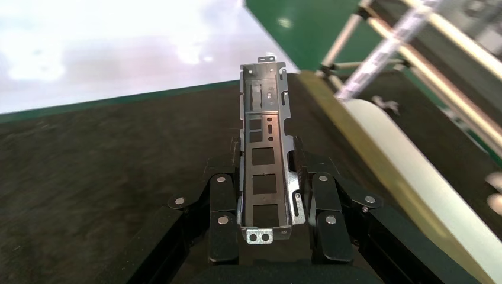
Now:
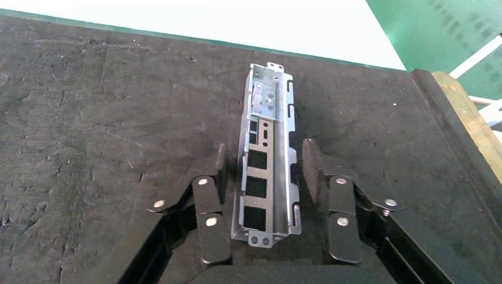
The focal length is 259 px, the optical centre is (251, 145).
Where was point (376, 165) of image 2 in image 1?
hidden
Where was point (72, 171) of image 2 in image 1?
[24, 254]
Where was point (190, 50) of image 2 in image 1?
[97, 116]
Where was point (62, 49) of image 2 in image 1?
out of view
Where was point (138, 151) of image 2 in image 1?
[77, 218]
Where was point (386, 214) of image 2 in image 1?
on the gripper
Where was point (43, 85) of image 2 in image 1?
out of view
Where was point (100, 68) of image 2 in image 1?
[17, 159]
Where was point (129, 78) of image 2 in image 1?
[49, 159]
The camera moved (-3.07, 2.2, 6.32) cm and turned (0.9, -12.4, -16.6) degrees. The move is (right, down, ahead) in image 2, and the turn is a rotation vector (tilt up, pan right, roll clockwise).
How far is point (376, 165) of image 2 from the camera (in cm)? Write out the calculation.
In image 1: hidden, so can't triangulate
Depth by eye: about 21.5 cm
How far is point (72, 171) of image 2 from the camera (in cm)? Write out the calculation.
In image 1: (24, 254)
Lens distortion: small
Without the rotation = (24, 254) rotated by (-0.9, 12.4, 16.6) degrees = (89, 190)
Parallax in y = 190 - 171 = 19 px
Pixels from centre = 190 - 145 = 45 px
Depth = (focal length * move down - pixels from centre * move ahead) / parallax = (259 * 2.2 - 45 * 6.32) / 19 = (569.8 - 284.4) / 19 = 285.4 / 19 = 15.0 cm
